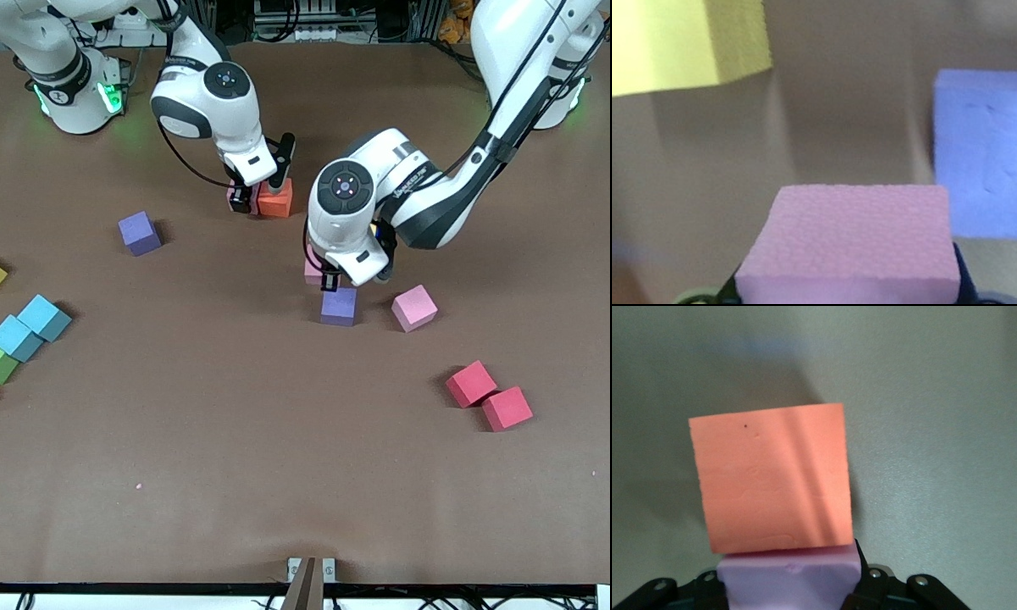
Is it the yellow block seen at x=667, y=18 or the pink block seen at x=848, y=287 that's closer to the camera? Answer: pink block
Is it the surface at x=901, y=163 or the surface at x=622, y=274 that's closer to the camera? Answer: surface at x=901, y=163
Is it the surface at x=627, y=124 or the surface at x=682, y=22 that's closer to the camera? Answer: surface at x=682, y=22
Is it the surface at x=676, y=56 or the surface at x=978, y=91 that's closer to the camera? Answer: surface at x=978, y=91
